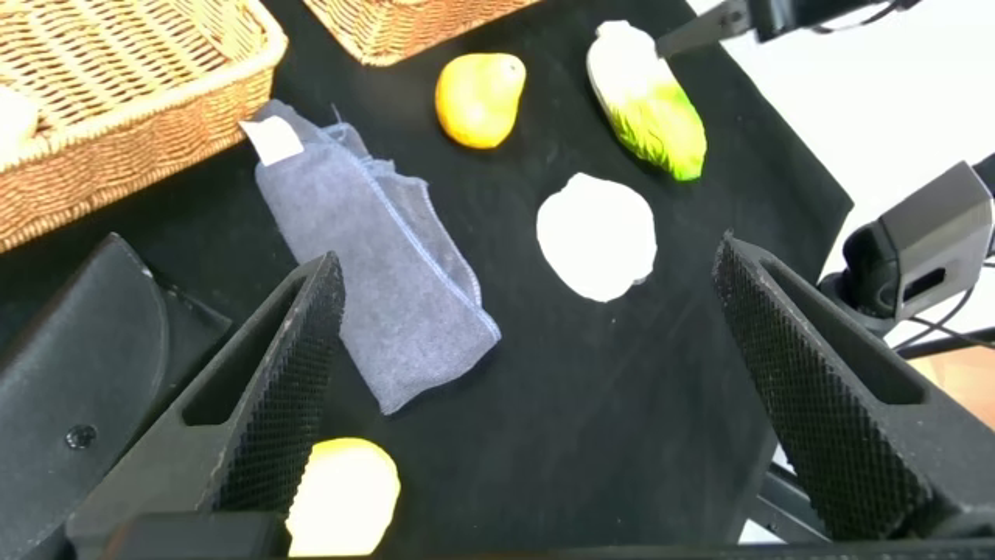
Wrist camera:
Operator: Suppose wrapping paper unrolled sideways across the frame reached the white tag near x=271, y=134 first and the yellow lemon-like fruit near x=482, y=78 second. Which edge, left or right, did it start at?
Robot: left
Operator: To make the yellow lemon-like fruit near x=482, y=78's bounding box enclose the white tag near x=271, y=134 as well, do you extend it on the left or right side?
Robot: left
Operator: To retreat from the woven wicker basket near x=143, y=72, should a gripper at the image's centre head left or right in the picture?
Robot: right
